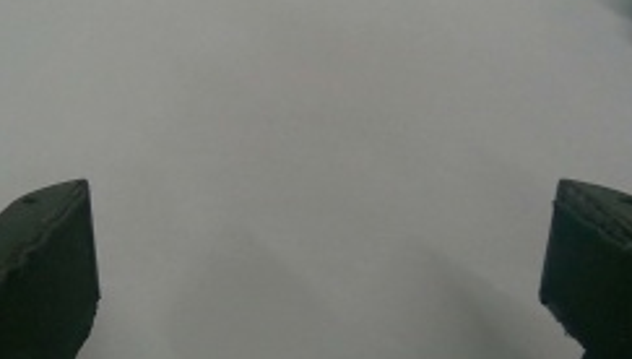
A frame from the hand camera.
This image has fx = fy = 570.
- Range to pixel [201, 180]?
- Roughly 13.1 cm.
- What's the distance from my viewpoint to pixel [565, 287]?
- Its depth is about 9.1 cm.
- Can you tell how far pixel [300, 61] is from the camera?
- That's 15.0 cm.
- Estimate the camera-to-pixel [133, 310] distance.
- Approximately 11.6 cm.
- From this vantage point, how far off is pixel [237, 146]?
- Looks like 13.6 cm.
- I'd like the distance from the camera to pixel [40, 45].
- Approximately 14.8 cm.
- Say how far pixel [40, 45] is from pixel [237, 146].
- Estimated: 6.5 cm.
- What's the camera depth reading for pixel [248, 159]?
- It's 13.5 cm away.
